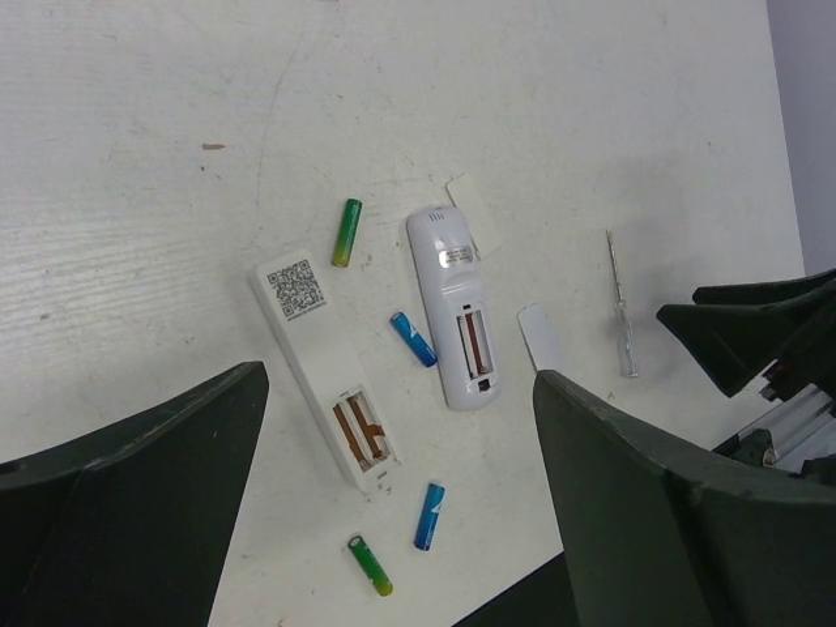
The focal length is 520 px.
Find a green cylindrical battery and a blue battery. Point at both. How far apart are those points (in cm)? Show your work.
Green cylindrical battery: pixel (358, 547), depth ≈ 32.1 cm
Blue battery: pixel (416, 342), depth ≈ 34.6 cm
Offset in the image plane ≈ 13.3 cm
Depth offset = 34.6 − 32.1 = 2.5 cm
Total distance = √(offset in the image plane² + depth offset²) = √(13.3² + 2.5²) = 13.5 cm
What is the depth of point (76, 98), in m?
0.255
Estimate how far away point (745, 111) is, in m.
0.601
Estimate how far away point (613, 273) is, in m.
0.467
